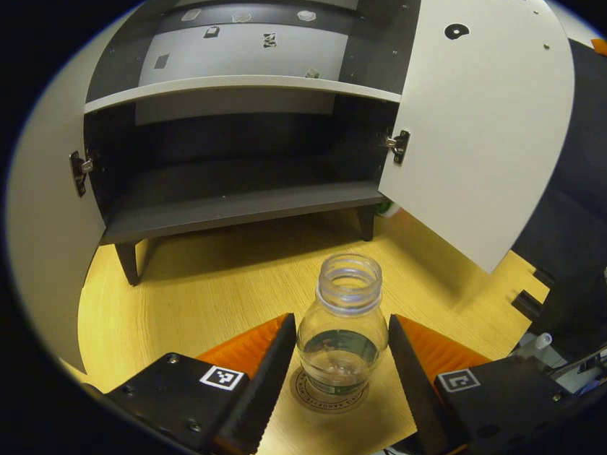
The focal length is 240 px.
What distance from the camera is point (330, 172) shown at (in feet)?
1.425

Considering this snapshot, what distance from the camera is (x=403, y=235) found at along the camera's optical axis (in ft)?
1.446

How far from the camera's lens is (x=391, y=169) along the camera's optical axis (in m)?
0.324

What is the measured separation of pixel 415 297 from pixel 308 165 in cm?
34.7

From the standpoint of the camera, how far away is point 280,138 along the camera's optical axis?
50.5cm

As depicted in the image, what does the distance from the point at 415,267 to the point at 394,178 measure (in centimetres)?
17.7

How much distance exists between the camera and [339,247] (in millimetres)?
399

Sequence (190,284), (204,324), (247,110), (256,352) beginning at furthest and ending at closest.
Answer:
1. (247,110)
2. (190,284)
3. (204,324)
4. (256,352)

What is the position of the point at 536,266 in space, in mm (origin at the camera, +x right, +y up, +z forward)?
(564, -120, 342)

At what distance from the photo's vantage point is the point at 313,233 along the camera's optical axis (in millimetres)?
431

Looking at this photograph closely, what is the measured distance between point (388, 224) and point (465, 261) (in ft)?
0.626

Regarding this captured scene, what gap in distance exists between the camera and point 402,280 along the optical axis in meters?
0.329

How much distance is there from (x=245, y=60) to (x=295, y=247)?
1.520 ft

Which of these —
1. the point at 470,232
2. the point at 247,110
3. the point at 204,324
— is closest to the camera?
the point at 470,232

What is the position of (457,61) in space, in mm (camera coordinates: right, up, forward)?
(177, 241, 165)

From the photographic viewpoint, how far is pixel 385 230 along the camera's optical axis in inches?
17.82

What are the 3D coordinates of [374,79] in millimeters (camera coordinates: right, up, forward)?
(120, 319, 338)

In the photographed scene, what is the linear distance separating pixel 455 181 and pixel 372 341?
22.2 centimetres

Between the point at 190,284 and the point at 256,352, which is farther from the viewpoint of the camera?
the point at 190,284

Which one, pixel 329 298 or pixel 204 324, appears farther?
pixel 204 324

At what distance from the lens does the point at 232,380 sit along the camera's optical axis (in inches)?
2.74

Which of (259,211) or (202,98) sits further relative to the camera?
(202,98)

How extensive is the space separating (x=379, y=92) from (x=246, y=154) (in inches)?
13.23
